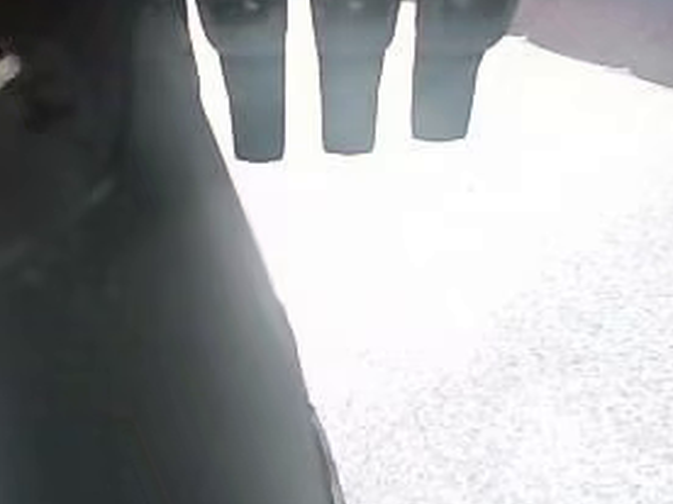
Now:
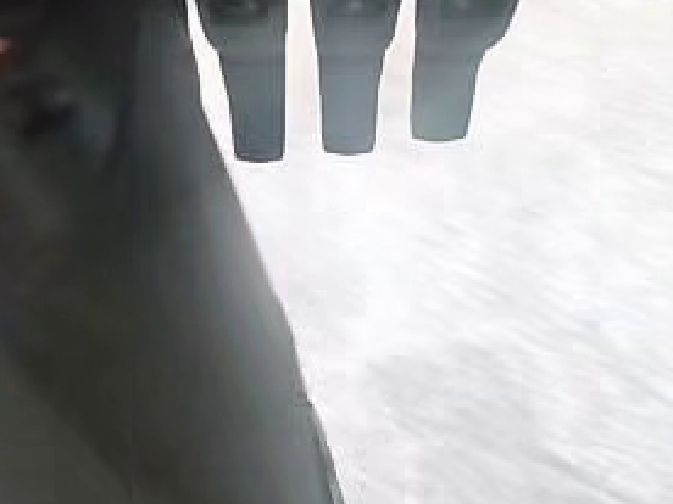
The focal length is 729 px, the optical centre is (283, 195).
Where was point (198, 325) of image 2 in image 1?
on the gripper
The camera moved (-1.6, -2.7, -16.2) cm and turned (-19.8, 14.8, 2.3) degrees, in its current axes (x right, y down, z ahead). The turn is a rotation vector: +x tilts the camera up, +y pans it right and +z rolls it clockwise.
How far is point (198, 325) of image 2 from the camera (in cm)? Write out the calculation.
Match in image 1: it moves with the camera, so can't triangulate
Depth by eye: about 6.5 cm
